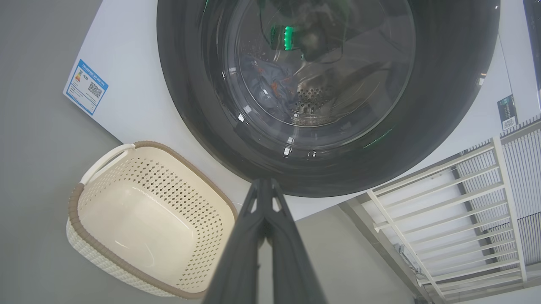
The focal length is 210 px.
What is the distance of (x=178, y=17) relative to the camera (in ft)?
0.992

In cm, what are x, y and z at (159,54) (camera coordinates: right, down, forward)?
(-18.5, -17.8, 33.2)

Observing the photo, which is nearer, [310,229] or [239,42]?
[239,42]

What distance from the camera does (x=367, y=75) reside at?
1.117ft

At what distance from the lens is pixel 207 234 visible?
20.43 inches

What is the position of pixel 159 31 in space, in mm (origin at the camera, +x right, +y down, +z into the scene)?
(-174, -206, 313)

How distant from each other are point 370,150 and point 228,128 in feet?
0.870

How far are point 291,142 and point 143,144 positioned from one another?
29.3 centimetres

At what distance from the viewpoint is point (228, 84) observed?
1.234 ft

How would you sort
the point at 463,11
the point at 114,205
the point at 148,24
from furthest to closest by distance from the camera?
the point at 114,205, the point at 148,24, the point at 463,11

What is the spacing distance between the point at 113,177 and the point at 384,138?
0.533m

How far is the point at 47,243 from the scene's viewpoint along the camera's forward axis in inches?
12.49

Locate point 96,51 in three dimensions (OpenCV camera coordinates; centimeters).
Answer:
(-32.9, -20.9, 37.2)

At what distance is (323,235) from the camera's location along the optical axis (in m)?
1.123

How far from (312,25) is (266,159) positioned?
24.3 centimetres

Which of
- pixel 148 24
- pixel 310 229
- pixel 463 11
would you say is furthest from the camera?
pixel 310 229

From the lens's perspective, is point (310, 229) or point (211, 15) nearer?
point (211, 15)

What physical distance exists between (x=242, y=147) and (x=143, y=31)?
0.258 meters

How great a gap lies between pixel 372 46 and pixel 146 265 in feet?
1.934

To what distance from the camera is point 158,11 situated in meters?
0.300

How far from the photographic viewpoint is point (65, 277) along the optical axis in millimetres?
315

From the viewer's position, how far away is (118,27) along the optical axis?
34.1cm
